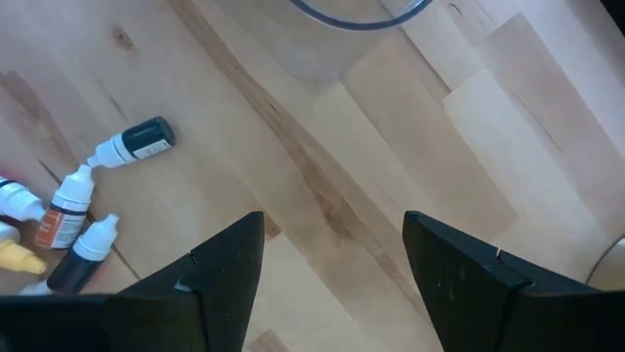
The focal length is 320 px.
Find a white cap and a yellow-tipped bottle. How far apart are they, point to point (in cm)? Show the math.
White cap: pixel (94, 243), depth ≈ 17.9 cm
Yellow-tipped bottle: pixel (18, 259), depth ≈ 17.0 cm
Difference across the image ≈ 3.6 cm
Depth difference = 17.9 - 17.0 = 0.9 cm
Total distance = sqrt(difference across the image^2 + depth difference^2) = sqrt(3.6^2 + 0.9^2) = 3.7 cm
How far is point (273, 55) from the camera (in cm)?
20.3
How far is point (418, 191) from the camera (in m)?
0.212
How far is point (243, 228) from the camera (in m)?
0.091
